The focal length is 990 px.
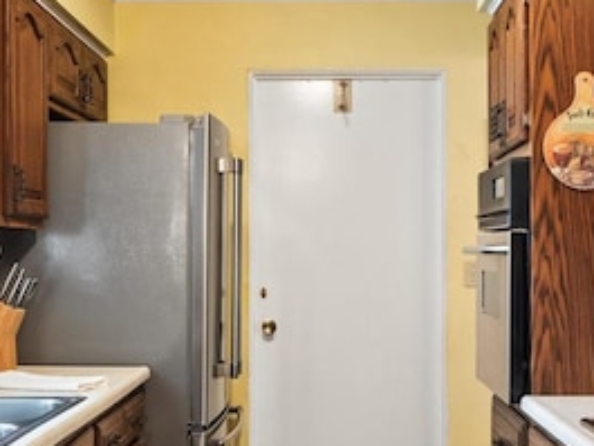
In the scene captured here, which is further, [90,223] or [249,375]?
[249,375]

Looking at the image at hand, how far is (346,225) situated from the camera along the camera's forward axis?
4280 millimetres

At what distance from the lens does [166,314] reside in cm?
330

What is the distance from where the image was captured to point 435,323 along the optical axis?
423 cm

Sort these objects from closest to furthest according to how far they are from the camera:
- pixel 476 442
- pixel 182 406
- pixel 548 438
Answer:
1. pixel 548 438
2. pixel 182 406
3. pixel 476 442

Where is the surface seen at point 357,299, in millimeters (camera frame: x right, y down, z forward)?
(263, 331, 4271)

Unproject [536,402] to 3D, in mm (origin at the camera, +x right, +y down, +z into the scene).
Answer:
(633, 473, 2581)

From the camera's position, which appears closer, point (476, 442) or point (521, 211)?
point (521, 211)

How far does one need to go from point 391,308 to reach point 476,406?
1.81 ft

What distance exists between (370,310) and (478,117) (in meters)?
0.94

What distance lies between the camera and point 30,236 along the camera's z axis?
11.0 ft

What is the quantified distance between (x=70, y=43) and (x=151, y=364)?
124 centimetres

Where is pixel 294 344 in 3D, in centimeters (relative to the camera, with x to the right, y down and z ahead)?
(-1, 53, 428)

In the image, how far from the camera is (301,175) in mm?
4297

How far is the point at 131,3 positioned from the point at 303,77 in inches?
31.6

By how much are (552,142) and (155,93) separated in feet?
6.72

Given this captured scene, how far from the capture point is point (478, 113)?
13.9ft

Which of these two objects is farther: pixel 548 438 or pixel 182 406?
pixel 182 406

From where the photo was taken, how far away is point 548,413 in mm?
2428

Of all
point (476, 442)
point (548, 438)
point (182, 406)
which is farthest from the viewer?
point (476, 442)

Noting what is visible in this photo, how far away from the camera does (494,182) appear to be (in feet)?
9.95

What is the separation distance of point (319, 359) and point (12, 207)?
172 cm

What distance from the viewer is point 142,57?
4.29m
